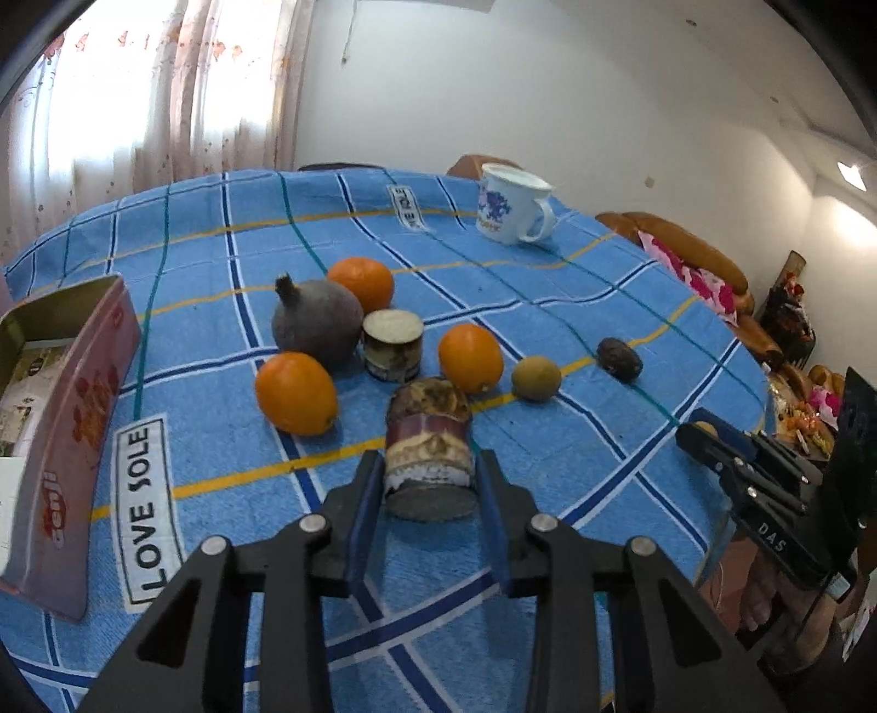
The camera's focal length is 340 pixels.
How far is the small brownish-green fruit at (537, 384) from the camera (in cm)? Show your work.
Actual size ≈ 2.7 cm
Opposite edges: (537, 355), (537, 402)
Apparent size = 402 − 355 = 47 px
Depth = focal length × actual size / apparent size = 340 × 2.7 / 47 = 19.5 cm
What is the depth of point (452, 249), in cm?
36.1
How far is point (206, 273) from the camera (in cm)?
23.9
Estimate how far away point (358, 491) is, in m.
0.093
